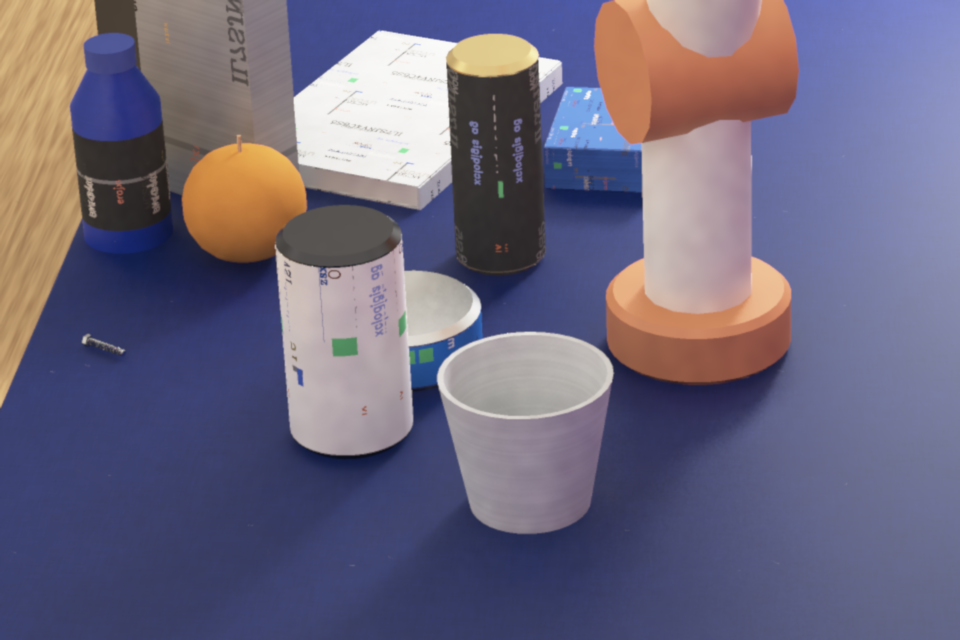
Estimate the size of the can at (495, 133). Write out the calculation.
Physical size ≈ 14.0 cm
Edge pixels: (491, 34), (501, 275)
Size in pixels = √((501 − 491)² + (275 − 34)²) = 241 px
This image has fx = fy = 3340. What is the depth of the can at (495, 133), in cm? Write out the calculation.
Distance = focal length × physical size / size in pixels = 3340 × 14.0 / 241 = 194.0 cm
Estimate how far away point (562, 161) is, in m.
2.038
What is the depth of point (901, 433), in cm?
177.5
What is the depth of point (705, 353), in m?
1.816
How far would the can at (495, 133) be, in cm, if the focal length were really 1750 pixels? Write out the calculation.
Distance = focal length × physical size / size in pixels = 1750 × 14.0 / 241 = 101.7 cm
